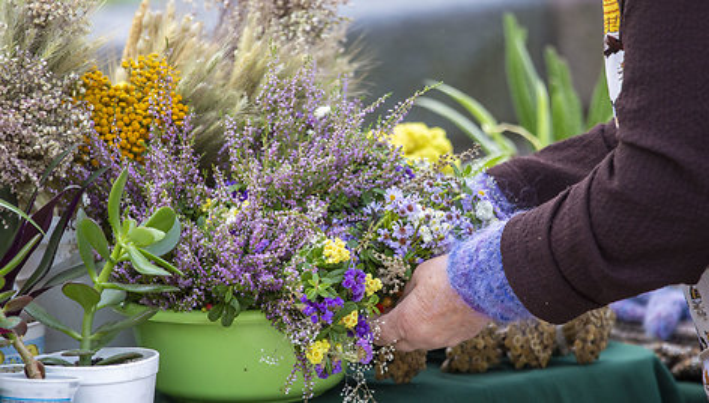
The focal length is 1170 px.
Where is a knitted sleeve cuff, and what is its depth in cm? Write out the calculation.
Location: (484, 275)
Endpoints: (469, 239), (503, 322)
Size in the image = √((503 - 469)² + (322 - 239)²) = 90 px
True size ≈ 9.2 cm
Distance from the camera = focal length · true size / size in the image = 1170 · 9.2 / 90 = 119.6 cm
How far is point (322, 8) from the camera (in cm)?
154.8
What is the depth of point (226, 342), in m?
1.213
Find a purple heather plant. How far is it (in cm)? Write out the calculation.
Location: (271, 215)
Endpoints: (96, 137), (379, 281)
Size in the image = √((379 - 96)² + (281 - 137)²) = 318 px
True size ≈ 33.5 cm
Distance from the camera = focal length · true size / size in the image = 1170 · 33.5 / 318 = 123.3 cm
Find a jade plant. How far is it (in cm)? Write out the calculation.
Location: (101, 280)
Endpoints: (69, 364), (161, 208)
Size in the image = √((161 - 69)² + (364 - 208)²) = 181 px
True size ≈ 17.1 cm
Distance from the camera = focal length · true size / size in the image = 1170 · 17.1 / 181 = 110.5 cm
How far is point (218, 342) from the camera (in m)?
1.213
